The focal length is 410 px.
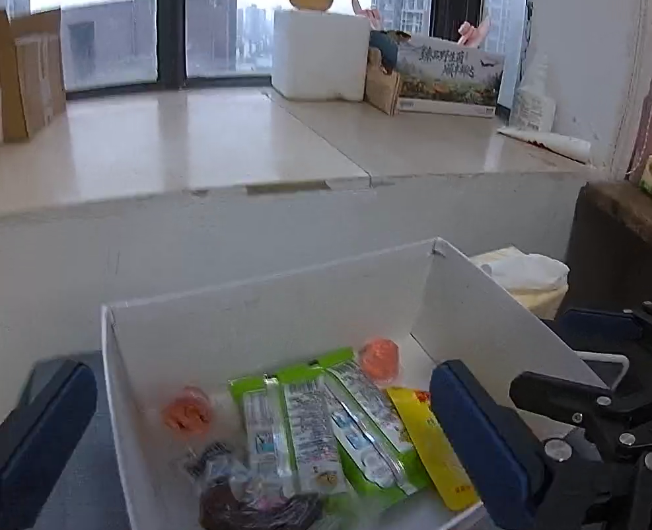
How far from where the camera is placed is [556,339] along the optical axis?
26.2cm

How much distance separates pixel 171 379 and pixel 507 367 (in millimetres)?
274

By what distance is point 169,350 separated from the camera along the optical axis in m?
0.280

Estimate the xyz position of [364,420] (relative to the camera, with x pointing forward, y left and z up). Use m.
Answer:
(0.312, -0.034, -0.125)

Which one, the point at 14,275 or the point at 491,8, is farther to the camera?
the point at 491,8

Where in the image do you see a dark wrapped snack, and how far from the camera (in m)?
(254, 515), 0.226 m

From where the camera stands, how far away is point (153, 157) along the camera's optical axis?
0.437 meters

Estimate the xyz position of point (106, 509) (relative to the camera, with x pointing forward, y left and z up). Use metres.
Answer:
(0.226, 0.152, -0.184)

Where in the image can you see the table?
[69, 515]

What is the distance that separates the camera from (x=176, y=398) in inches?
11.92

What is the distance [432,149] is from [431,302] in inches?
11.14

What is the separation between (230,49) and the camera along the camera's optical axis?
2.694ft

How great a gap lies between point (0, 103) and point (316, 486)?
643mm

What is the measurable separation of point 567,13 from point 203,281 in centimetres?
85.9

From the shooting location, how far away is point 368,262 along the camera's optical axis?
0.331m

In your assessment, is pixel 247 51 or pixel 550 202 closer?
pixel 550 202

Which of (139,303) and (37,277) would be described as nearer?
(139,303)

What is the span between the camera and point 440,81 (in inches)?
29.66

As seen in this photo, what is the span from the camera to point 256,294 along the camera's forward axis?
291 mm
